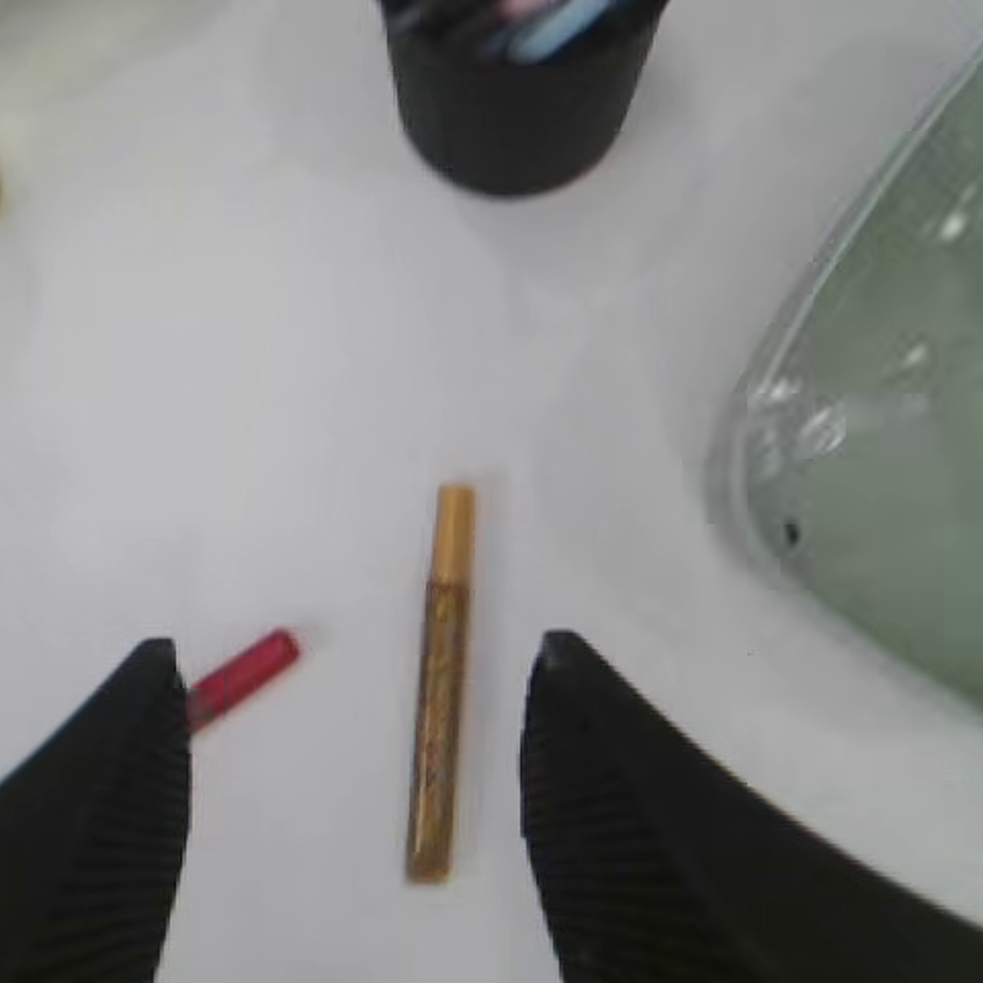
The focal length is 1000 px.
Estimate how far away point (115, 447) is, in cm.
35.1
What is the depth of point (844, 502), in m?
0.319
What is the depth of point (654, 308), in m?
0.333
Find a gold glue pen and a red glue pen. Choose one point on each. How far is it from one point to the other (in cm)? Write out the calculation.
Gold glue pen: pixel (437, 682), depth ≈ 31.7 cm
Red glue pen: pixel (242, 678), depth ≈ 32.8 cm
Offset in the image plane ≈ 6.3 cm
Depth offset = 32.8 - 31.7 = 1.1 cm
Straight-line distance = √(offset in the image plane² + depth offset²) = √(6.3² + 1.1²) = 6.4 cm
